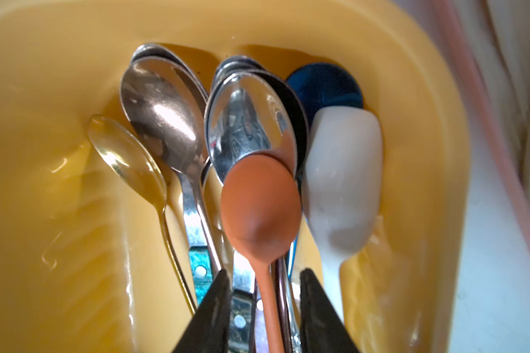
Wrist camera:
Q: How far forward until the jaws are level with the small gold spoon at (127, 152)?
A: Approx. 3.6 cm.
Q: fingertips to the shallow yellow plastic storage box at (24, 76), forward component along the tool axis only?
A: I'd say 2.4 cm.
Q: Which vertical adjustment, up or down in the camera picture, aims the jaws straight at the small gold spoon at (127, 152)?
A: Up from the camera's view.
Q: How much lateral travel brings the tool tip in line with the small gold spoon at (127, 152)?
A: 6.2 cm to the left to line up with the small gold spoon at (127, 152).
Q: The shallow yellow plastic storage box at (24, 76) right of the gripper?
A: no
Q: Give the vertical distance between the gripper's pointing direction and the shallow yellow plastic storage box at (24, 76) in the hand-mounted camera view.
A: Estimate: 6.8 cm up.
